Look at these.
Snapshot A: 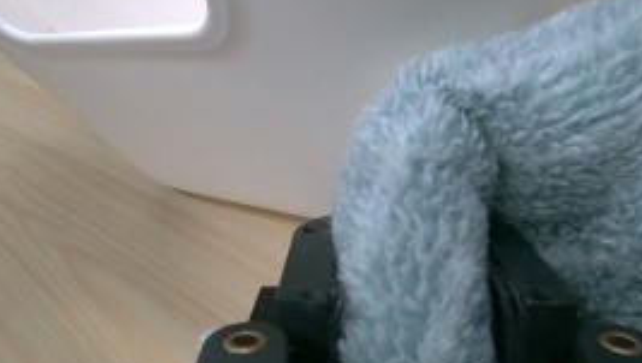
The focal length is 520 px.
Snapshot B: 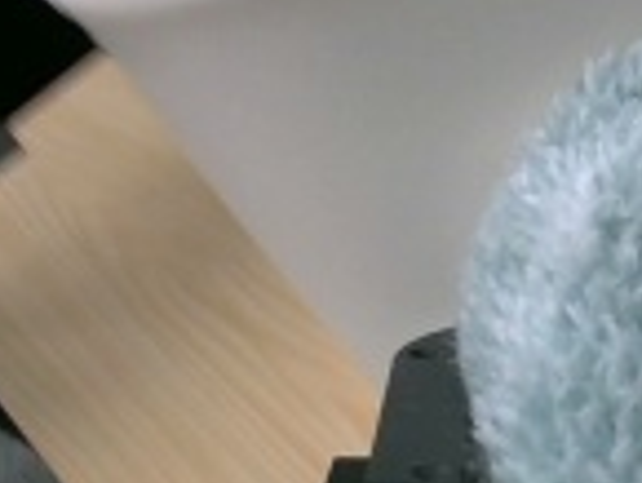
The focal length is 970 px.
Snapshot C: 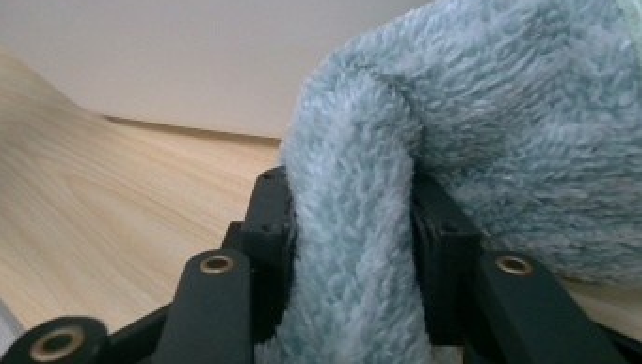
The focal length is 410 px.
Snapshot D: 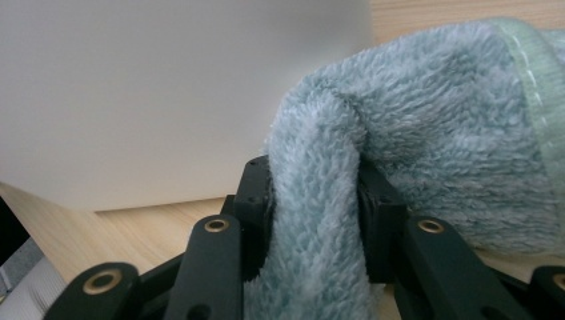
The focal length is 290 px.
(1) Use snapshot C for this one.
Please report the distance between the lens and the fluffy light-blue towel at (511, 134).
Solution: About 0.081 meters
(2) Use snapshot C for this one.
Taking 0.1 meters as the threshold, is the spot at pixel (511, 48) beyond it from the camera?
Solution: No
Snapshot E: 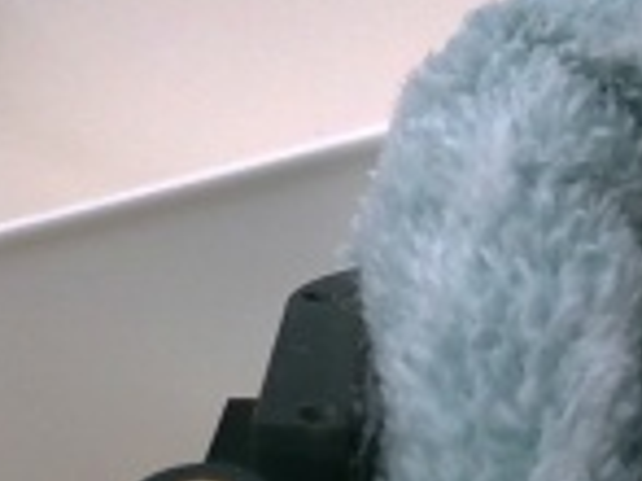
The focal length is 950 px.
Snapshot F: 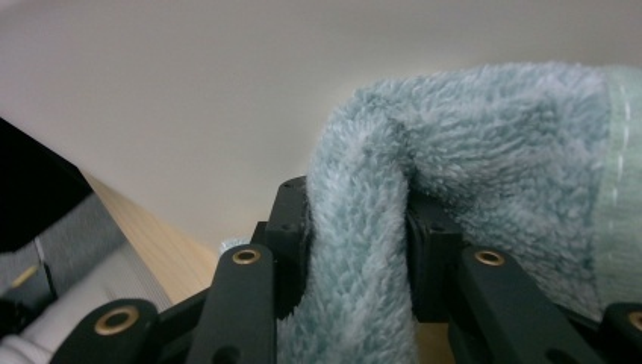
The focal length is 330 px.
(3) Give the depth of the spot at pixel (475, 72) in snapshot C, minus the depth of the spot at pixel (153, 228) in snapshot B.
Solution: -0.298 meters
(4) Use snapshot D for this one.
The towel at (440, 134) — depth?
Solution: About 0.078 meters
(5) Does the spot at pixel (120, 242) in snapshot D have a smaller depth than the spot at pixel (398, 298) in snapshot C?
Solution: No
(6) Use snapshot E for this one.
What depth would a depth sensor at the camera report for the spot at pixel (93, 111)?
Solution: About 0.330 meters
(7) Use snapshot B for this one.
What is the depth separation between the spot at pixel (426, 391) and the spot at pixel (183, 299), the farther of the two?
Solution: About 0.241 meters
